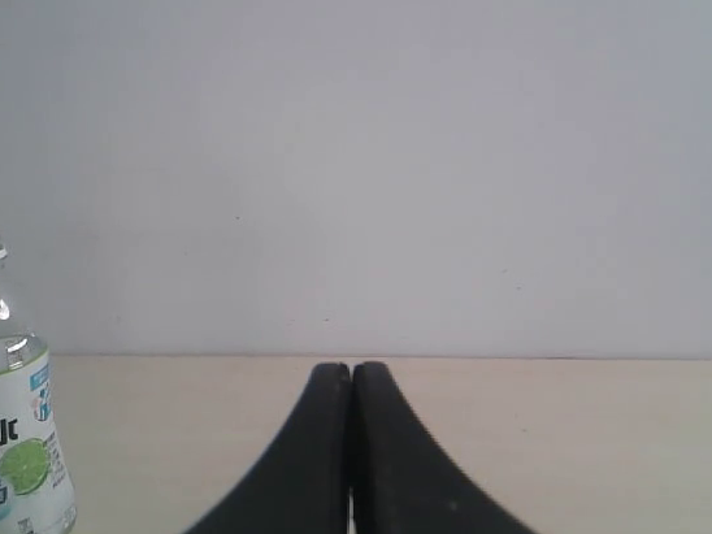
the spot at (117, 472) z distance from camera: 21 in
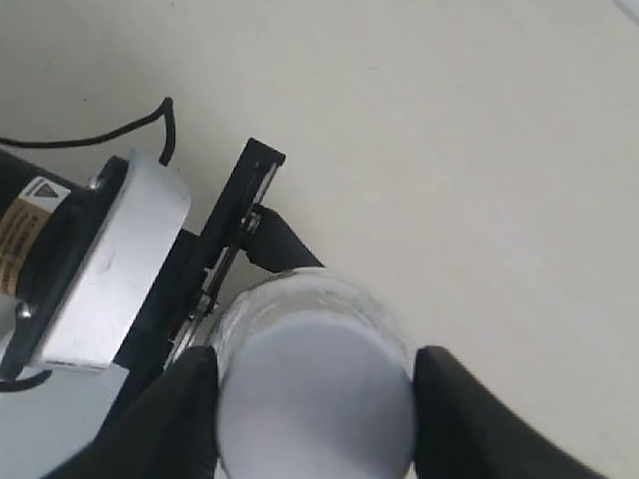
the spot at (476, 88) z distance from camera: 15 in
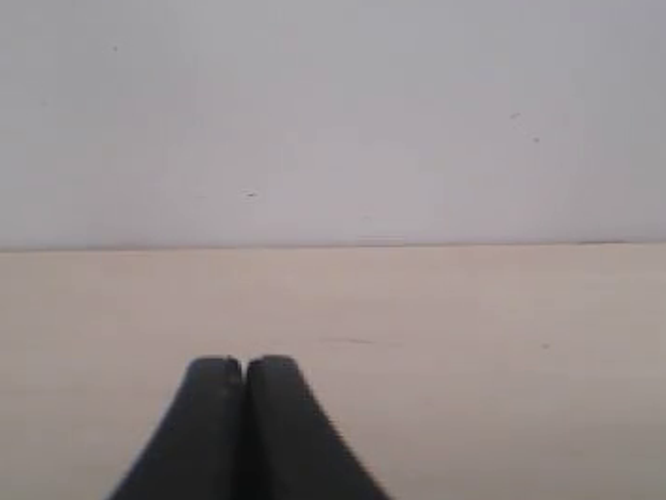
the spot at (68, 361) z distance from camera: 23 in
